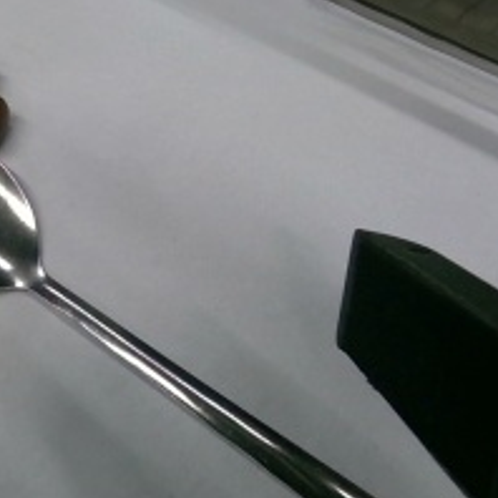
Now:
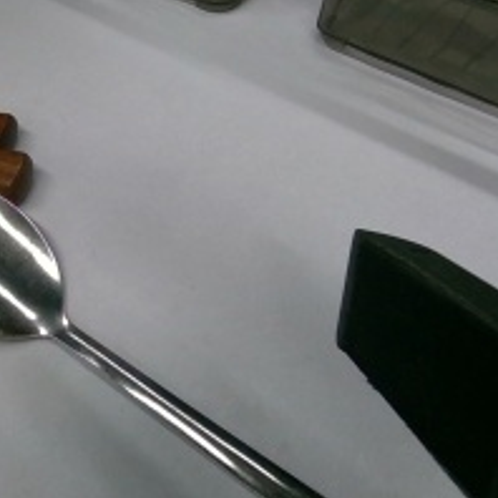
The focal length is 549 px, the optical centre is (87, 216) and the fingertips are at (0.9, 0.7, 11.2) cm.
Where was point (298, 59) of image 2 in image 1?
[287, 7]
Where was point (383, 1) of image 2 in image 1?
out of view
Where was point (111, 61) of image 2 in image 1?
[92, 3]
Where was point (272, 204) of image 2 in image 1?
[260, 157]
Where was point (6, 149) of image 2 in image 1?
out of view
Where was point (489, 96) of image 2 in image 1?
[481, 50]
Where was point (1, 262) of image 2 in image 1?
out of view
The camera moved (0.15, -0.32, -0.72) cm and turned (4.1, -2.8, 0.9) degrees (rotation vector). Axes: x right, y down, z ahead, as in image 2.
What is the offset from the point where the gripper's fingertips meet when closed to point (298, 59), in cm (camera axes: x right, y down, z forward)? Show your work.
Match in image 1: (287, 7)
Lens distortion: small
Corrected for the turn = (287, 7) rotated by (-4.1, 2.8, -0.9) degrees = (310, 44)
Parallax in y = 44 − 59 = -15 px
Pixels from centre = 44 − 216 = -172 px
Depth = (focal length × move down − pixels from centre × move ahead) ÷ parallax = (549 × (-0.32) − (-172) × (-0.72)) ÷ (-15) = (-175.68 − 123.84) ÷ (-15) = -299.52 ÷ (-15) = 20.0 cm
Right of the camera = (x − centre x) × depth ÷ focal length = (298 − 87) × 20.0 ÷ 549 = 7.7 cm
Down from the camera = (y − centre y) × depth ÷ focal length = (59 − 216) × 20.0 ÷ 549 = -5.7 cm
Offset = (right, down, depth) − fingertips = (7.7, -5.7, 20.0) − (0.9, 0.7, 11.2) = (6.8, -6.4, 8.8) cm
Between the fingers? no
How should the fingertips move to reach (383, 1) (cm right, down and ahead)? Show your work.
Match in image 1: out of view, so can't triangulate
Depth ≈ 16.9 cm
Right of the camera = (x − centre x) × depth ÷ focal length = (383 − 87) × 16.9 ÷ 549 = 9.1 cm
Down from the camera = (y − centre y) × depth ÷ focal length = (1 − 216) × 16.9 ÷ 549 = -6.6 cm
Offset = (right, down, depth) − fingertips = (9.1, -6.6, 16.9) − (0.9, 0.7, 11.2) = (8.2, -7.3, 5.7) cm
Between the fingers? no
